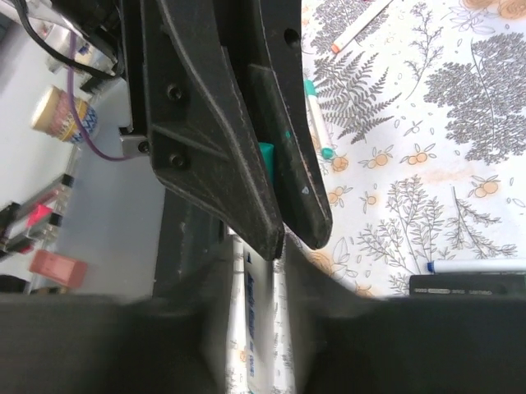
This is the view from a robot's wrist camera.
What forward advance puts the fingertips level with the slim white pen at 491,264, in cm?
3.0 cm.
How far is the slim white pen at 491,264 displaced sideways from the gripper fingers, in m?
0.163 m to the right.
